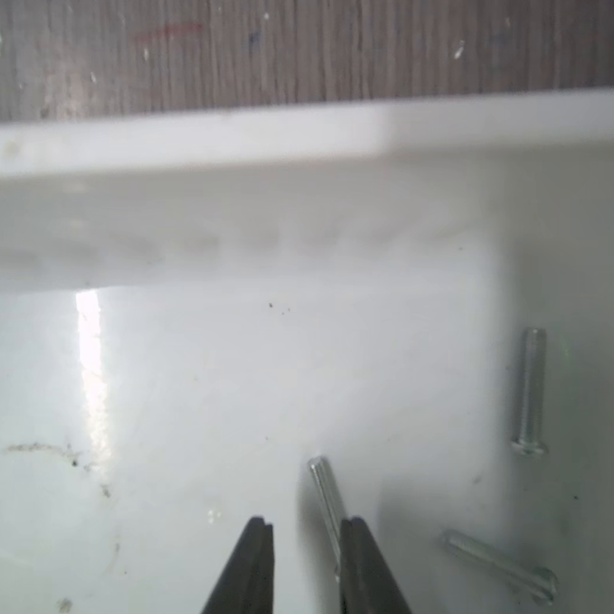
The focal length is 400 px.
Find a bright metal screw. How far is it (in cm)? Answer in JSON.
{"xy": [529, 443], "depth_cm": 11.4}
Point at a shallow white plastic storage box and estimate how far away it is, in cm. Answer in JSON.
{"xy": [85, 323], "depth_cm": 10.6}
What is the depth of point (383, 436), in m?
0.113
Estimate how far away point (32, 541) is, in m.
0.112
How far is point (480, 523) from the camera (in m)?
0.117
